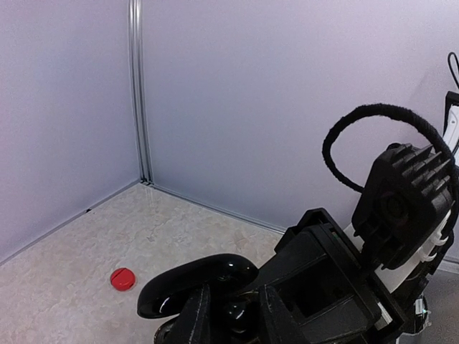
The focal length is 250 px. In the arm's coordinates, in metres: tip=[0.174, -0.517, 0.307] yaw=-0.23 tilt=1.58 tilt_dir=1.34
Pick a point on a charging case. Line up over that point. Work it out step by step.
Charging case: at (208, 283)
Spot straight below the gripper: (233, 297)
Offset right in the picture ≈ -0.010 m
Offset up in the picture ≈ 0.001 m
Picture right, in the arm's axes = (cos(yaw), sin(yaw)) = (cos(-0.23), sin(-0.23)) = (0.974, -0.228)
Picture up, in the arm's axes = (-sin(yaw), cos(yaw)) = (0.228, 0.974)
Move = offset right × picture right + offset up × picture up = -0.010 × (0.974, -0.228) + 0.001 × (0.228, 0.974) = (-0.010, 0.003) m
Target = tip + move = (0.174, -0.517) + (-0.010, 0.003) = (0.164, -0.514) m
Length of the move = √((-0.010)² + 0.003²) = 0.010 m
Lined up to begin with (within 0.02 m)? 0.010 < 0.02, so yes
